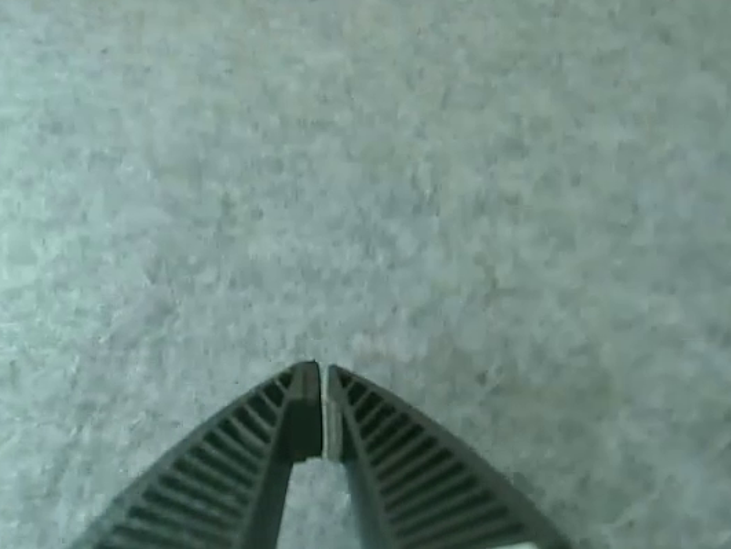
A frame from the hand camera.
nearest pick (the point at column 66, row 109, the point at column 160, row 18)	the point at column 66, row 109
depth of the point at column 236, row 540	0.082 meters
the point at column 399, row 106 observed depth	0.324 meters
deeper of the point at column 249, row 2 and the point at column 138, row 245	the point at column 249, row 2
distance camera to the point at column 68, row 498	0.195 meters
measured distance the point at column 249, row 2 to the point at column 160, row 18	0.054 meters
